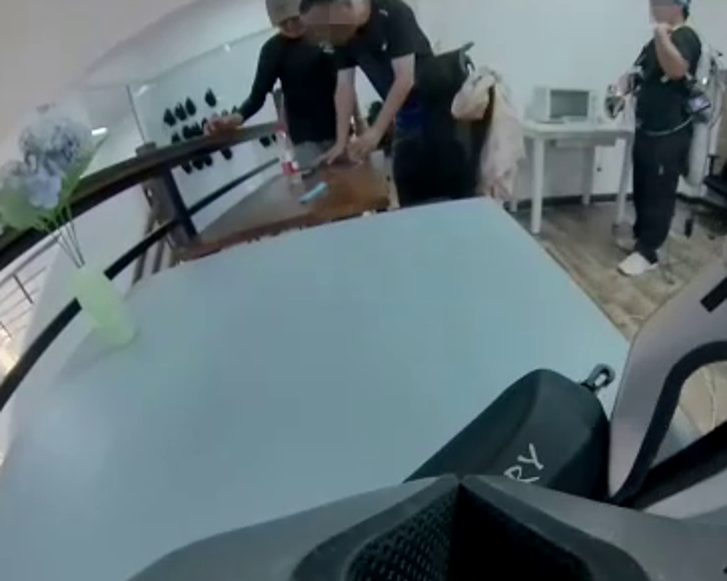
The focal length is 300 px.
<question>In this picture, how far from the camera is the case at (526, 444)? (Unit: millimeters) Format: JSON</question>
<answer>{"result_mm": 107}</answer>
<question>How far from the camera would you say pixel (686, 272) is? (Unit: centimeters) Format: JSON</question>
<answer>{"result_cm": 114.6}</answer>
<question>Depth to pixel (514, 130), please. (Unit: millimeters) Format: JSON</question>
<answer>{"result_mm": 909}</answer>
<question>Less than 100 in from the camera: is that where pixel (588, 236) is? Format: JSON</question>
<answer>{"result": true}</answer>
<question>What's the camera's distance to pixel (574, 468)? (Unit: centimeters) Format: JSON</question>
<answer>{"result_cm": 8.8}</answer>
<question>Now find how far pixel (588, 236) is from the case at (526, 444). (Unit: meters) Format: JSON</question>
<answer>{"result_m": 2.230}</answer>
